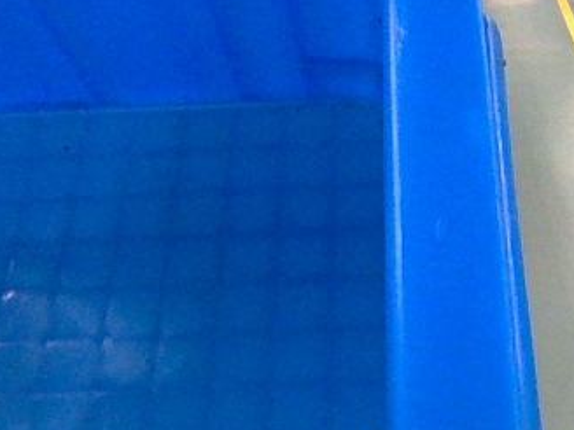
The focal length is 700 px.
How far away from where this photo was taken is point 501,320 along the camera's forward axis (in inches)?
3.16

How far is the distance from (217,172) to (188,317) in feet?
0.20

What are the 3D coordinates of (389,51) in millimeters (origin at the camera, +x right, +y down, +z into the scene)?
(15, -24, 106)

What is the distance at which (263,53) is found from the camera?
0.28m

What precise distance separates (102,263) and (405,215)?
21.3 cm

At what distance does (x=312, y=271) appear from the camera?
266 mm

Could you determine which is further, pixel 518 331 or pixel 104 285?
pixel 104 285

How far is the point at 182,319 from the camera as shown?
0.874 feet

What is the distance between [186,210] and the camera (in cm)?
28.9

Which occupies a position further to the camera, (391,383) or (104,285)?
(104,285)

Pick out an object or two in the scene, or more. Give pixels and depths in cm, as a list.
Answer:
- box (88, 352): 26.6 cm

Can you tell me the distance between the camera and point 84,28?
0.28m

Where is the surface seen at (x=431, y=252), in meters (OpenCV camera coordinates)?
(0.018, 0.005, 0.087)

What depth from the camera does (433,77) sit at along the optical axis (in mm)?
102

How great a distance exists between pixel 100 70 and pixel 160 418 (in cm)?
14.0

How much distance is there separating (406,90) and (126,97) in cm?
22.7

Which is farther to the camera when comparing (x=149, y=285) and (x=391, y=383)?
(x=149, y=285)

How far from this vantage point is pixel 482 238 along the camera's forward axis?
0.09 meters
